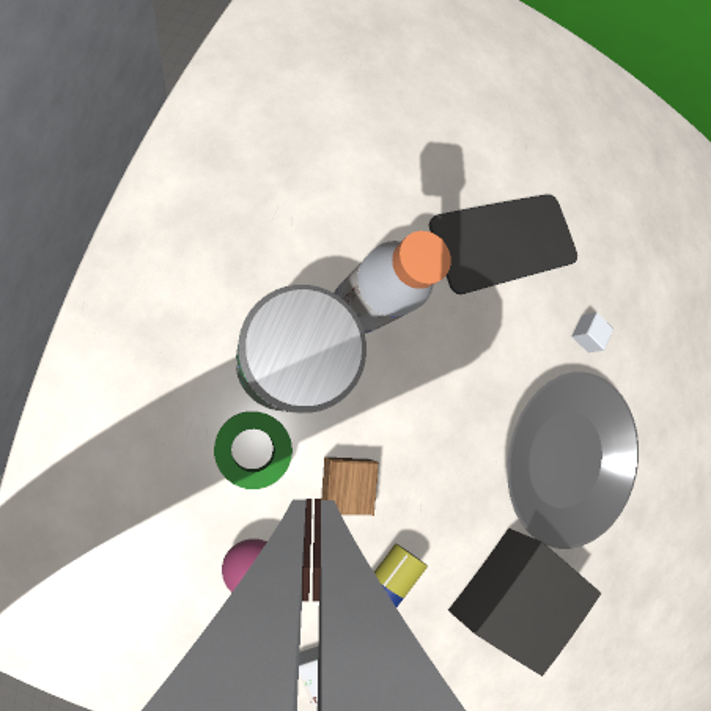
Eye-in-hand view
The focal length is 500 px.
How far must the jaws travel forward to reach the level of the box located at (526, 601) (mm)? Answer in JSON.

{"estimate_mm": 135}

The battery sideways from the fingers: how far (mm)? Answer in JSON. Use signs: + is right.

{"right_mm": 65}

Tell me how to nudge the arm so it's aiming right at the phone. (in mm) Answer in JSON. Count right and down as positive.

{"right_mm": 168, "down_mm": -86}

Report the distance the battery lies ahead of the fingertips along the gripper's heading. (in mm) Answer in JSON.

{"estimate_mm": 150}

